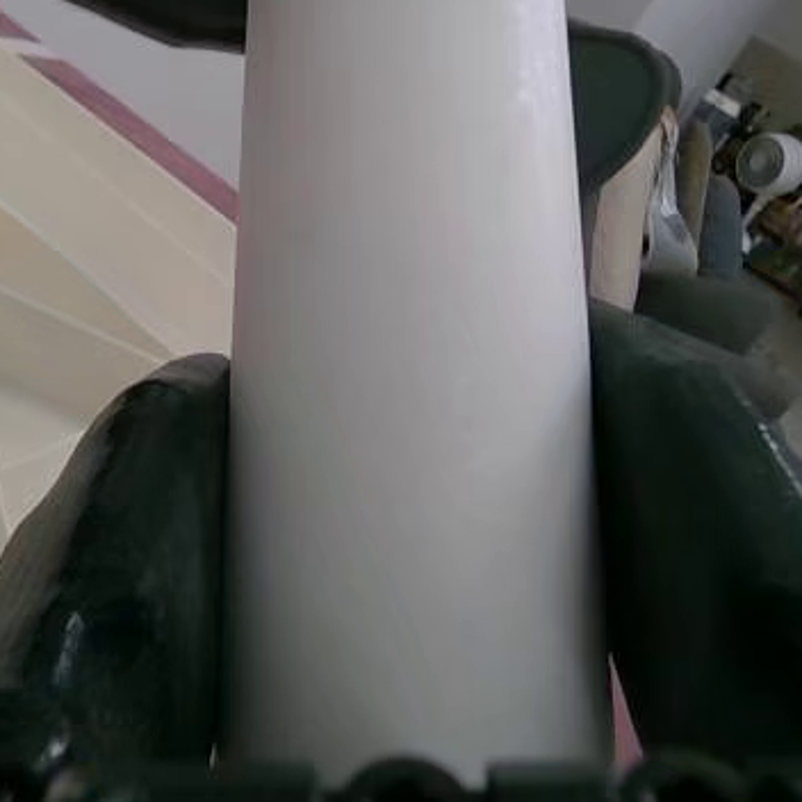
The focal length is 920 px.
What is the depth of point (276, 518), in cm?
7.3
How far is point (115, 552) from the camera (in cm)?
6.3
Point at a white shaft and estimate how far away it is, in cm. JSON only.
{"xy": [413, 609], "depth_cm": 6.8}
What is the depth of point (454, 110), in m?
0.081
